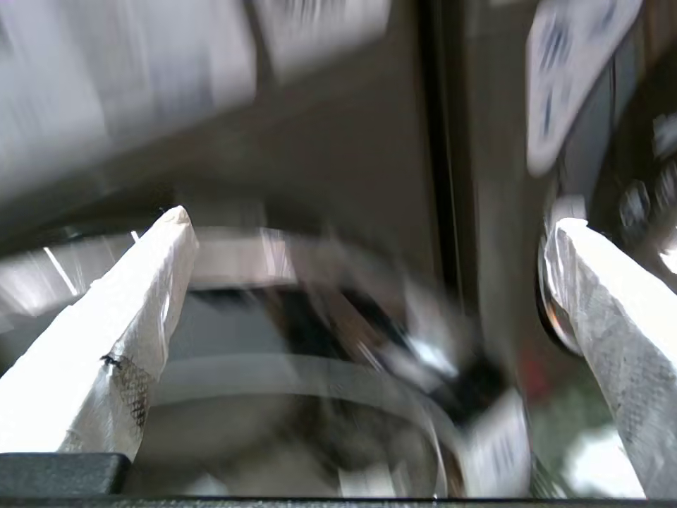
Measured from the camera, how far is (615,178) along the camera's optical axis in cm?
56.9

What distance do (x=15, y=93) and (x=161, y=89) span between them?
2.57 inches

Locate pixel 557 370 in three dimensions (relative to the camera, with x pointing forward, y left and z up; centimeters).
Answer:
(70.6, -32.9, -17.6)

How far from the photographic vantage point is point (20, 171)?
0.219m

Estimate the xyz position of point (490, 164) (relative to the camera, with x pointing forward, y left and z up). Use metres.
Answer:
(0.452, -0.145, 0.086)

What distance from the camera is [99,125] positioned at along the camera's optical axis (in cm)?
23.0

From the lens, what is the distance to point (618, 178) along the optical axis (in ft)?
1.883

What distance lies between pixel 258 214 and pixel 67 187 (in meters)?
0.115

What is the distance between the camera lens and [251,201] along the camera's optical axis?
0.305 meters

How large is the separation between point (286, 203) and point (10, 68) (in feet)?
0.559

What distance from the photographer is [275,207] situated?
0.319 metres

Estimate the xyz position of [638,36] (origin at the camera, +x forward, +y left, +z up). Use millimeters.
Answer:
(479, -305, 222)

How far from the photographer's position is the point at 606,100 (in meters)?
0.495

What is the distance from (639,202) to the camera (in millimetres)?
626

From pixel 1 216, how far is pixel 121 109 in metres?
0.080

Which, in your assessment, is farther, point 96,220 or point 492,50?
point 492,50

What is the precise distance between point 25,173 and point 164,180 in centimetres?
6.8

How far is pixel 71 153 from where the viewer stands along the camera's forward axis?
22.9 cm

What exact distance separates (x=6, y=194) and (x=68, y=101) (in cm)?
5.5
